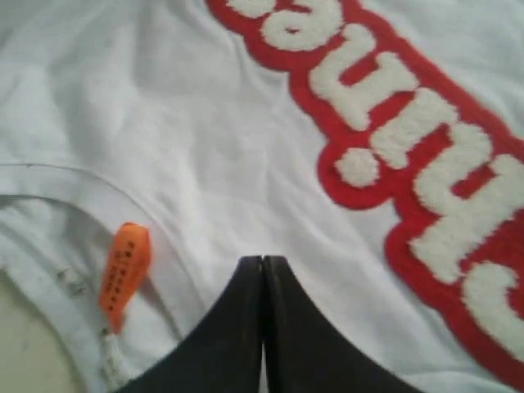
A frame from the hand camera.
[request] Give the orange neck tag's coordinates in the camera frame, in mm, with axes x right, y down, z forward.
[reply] (-56, 33, 172)
